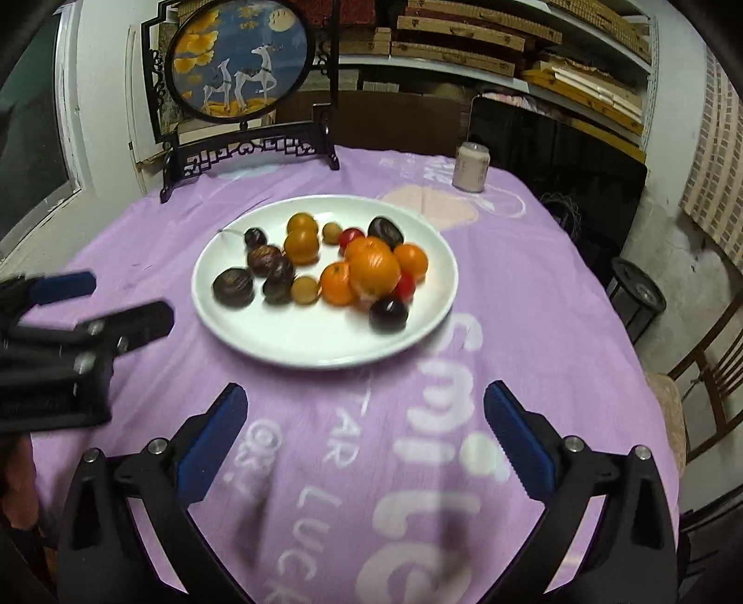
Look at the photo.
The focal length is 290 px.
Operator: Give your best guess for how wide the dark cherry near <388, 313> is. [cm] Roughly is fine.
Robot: 3 cm
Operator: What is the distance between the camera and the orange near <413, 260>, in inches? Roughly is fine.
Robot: 10 in
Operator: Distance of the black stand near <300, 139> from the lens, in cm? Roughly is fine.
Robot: 54 cm
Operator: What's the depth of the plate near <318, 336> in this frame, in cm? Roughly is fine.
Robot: 23 cm
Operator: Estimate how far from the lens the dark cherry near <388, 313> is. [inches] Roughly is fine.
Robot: 9 in
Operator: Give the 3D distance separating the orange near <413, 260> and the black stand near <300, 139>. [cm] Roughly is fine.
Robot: 47 cm
